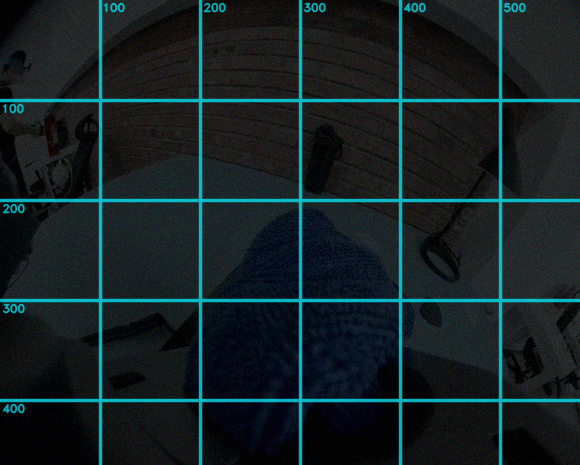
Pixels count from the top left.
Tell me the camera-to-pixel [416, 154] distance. 41.4 cm
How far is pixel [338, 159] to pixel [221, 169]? 41.3 cm
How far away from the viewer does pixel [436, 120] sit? 34.0 cm
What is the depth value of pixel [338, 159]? 51.5 cm
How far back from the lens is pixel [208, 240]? 28.1 cm
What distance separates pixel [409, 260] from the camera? 33.8 cm
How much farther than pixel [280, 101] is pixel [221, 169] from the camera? 9.7 cm
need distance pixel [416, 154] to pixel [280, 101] 47.7 cm
